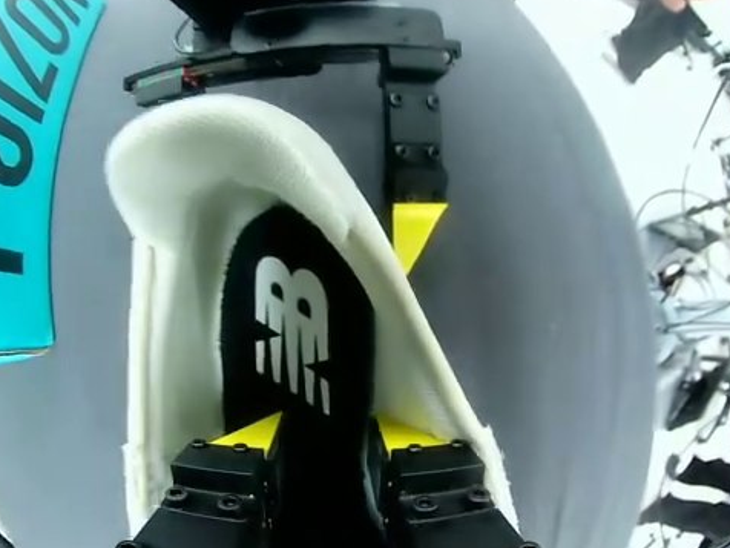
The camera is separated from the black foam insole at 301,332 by 11.8cm.
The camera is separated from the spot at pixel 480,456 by 8.3cm.
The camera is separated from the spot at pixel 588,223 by 17.3cm.
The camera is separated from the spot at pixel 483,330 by 15.8cm.
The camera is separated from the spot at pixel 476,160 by 17.1cm.
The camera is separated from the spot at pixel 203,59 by 9.4cm.
